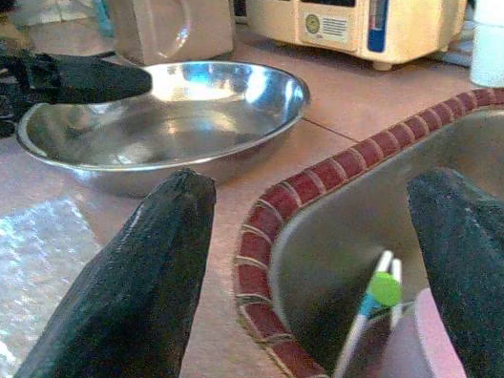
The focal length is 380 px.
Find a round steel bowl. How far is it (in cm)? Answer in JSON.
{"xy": [212, 118], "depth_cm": 29.8}
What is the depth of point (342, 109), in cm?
31.1
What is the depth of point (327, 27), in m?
0.375
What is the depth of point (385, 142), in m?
0.268
